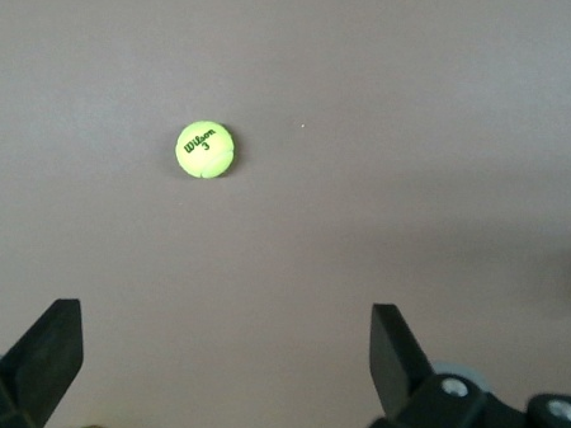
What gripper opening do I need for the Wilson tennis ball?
Looks like 6.8 cm.
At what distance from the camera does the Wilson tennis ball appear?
The depth is 56.5 cm.
